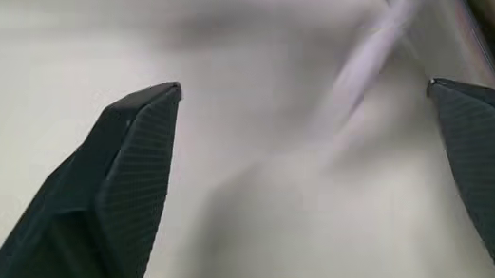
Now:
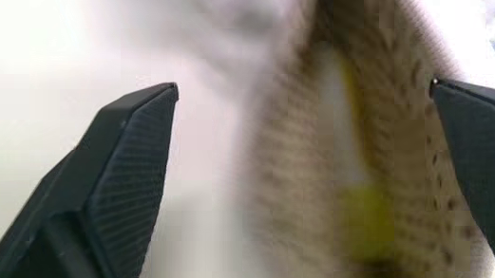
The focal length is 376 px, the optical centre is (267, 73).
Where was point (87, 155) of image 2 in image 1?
on the gripper
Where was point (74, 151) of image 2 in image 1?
on the gripper
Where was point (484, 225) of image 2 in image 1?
on the gripper
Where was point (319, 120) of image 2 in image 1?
hidden
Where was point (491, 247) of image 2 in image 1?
on the gripper
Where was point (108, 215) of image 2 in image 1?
on the gripper
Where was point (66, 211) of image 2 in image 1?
on the gripper
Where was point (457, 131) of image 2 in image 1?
on the gripper
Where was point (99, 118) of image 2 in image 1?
on the gripper
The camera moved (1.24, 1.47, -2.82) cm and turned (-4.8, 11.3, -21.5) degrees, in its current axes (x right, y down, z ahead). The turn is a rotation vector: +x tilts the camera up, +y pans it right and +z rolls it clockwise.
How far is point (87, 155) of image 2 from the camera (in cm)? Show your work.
Same point in image 1: it moves with the camera, so can't triangulate
Estimated depth ≈ 6.4 cm
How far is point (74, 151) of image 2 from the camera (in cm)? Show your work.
Same point in image 1: it moves with the camera, so can't triangulate
Estimated depth ≈ 6.5 cm
